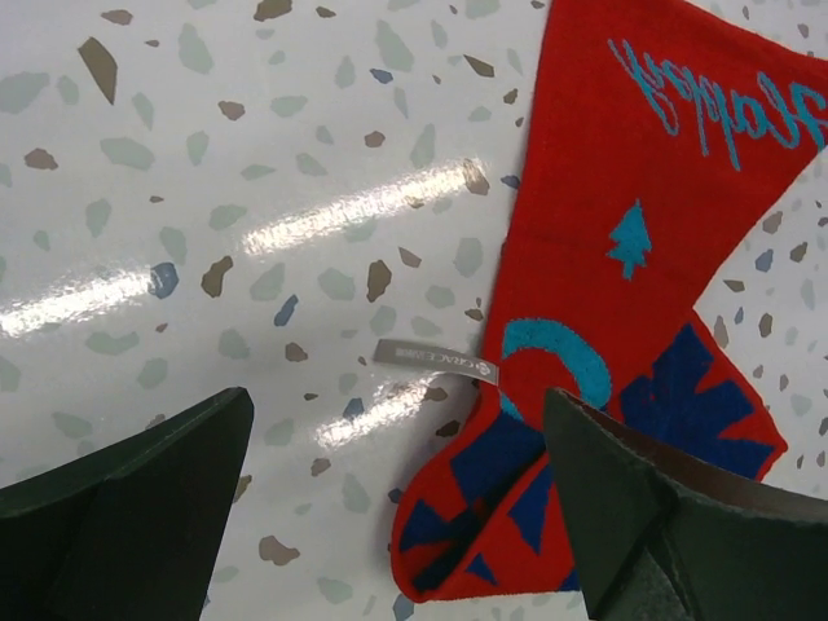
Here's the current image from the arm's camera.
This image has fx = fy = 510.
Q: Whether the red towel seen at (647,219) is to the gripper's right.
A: Yes.
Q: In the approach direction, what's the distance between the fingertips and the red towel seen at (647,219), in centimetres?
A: 14.0
